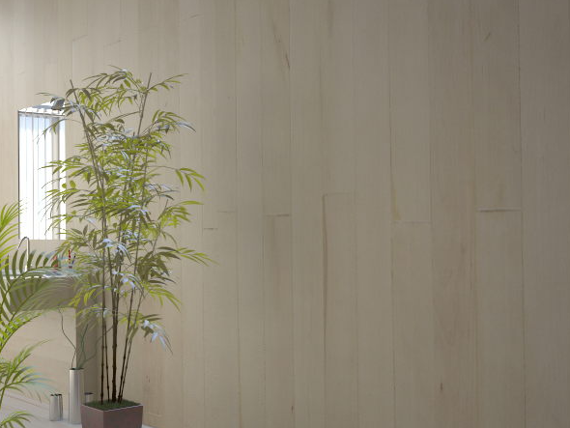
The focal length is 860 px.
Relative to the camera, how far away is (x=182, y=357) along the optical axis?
13.9ft

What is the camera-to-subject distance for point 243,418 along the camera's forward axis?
3.89m

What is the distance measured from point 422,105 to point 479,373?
0.97m

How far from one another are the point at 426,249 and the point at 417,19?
0.84 meters

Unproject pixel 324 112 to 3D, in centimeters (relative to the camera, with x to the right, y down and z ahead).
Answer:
(16, -42, 353)

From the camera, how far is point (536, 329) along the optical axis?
2.82 m

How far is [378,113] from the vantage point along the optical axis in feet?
10.9

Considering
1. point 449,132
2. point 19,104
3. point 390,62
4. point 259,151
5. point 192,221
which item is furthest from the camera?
point 19,104

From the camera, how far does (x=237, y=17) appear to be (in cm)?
394

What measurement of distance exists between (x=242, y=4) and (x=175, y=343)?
66.8 inches

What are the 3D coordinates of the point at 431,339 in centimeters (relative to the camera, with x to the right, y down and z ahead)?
(53, 45, 312)

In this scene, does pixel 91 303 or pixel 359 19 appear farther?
pixel 91 303

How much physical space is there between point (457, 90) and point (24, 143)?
342 centimetres

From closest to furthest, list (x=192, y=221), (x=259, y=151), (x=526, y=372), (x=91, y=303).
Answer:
(x=526, y=372), (x=259, y=151), (x=192, y=221), (x=91, y=303)

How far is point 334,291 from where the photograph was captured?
3478 millimetres

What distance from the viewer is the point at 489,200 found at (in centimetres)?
295

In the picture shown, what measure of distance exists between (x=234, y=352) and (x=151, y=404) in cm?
77

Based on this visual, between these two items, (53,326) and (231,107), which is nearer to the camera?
(231,107)

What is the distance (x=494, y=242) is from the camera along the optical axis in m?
2.94

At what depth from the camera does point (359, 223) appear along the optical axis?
3.38 metres

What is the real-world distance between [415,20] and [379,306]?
1079 millimetres

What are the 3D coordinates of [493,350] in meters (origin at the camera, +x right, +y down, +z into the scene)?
(0.70, 0.46, 2.94)

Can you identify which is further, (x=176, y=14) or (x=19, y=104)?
(x=19, y=104)
